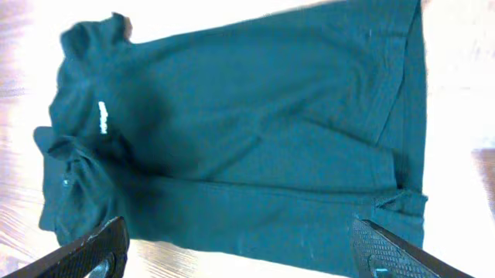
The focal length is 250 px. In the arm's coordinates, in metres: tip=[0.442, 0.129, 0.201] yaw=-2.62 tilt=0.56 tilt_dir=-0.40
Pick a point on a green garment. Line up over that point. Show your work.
Green garment: at (234, 136)
Going straight down, the gripper lands at: (309, 170)
Offset right in the image ≈ -0.095 m
Offset up in the image ≈ 0.040 m
Image right, in the arm's axes = (cos(yaw), sin(yaw)) = (cos(-2.62), sin(-2.62)) = (-0.867, -0.498)
Image up, in the arm's axes = (-sin(yaw), cos(yaw)) = (0.498, -0.867)
Move = offset right × image right + offset up × image up = -0.095 × (-0.867, -0.498) + 0.040 × (0.498, -0.867) = (0.102, 0.013) m
Goal = tip + move = (0.442, 0.129) + (0.102, 0.013) = (0.544, 0.142) m
Length of the move = √(0.102² + 0.013²) = 0.103 m
Already lined up (within 0.02 m)? 0.103 ≥ 0.02, so no
